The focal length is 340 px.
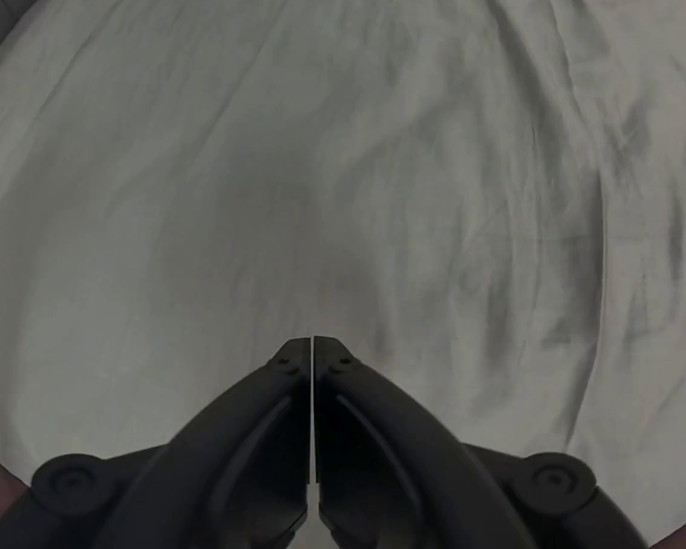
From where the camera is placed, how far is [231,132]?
7.33 inches

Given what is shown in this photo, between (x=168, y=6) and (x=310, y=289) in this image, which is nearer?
(x=310, y=289)

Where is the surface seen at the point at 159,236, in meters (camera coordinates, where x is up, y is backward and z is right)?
(0.018, -0.176, -0.104)

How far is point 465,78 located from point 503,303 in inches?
5.09

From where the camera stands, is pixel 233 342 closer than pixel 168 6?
Yes

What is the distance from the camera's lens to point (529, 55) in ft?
0.56

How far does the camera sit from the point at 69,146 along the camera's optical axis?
211 millimetres

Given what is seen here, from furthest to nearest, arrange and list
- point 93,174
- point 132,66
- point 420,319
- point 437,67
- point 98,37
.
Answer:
point 98,37 > point 132,66 > point 93,174 > point 437,67 > point 420,319

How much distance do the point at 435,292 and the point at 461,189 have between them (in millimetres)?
52

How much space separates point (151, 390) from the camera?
0.508 ft

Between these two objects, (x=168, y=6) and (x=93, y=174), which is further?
(x=168, y=6)

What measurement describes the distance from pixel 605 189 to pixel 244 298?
19.3cm

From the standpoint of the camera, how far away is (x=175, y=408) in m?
0.15

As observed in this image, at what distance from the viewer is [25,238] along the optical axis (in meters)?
0.19

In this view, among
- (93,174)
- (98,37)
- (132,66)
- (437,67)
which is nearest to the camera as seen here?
(437,67)

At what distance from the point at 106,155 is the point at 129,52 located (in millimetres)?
127

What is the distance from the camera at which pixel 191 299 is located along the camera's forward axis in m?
0.16

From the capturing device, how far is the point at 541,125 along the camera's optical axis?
159 mm

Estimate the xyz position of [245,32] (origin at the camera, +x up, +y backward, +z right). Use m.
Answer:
(0.182, -0.210, -0.073)

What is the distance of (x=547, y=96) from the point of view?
16.2cm

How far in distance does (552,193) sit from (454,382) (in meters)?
0.10

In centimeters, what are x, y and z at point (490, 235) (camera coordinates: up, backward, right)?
(1.6, -15.0, 6.9)

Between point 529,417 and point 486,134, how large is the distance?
0.14m
